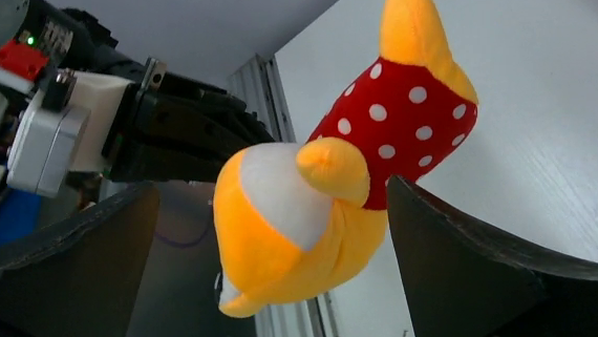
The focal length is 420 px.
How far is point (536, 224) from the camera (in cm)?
39.2
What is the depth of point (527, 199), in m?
0.407
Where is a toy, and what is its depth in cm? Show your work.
Pixel: (301, 208)
Opposite edges: (219, 293), (450, 53)
Apparent size = sqrt((450 - 219)^2 + (293 - 53)^2) = 333 px
Real size ≈ 17.0 cm
Distance = focal length * real size / apparent size = 420 * 17.0 / 333 = 21.4 cm
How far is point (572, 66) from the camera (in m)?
0.435
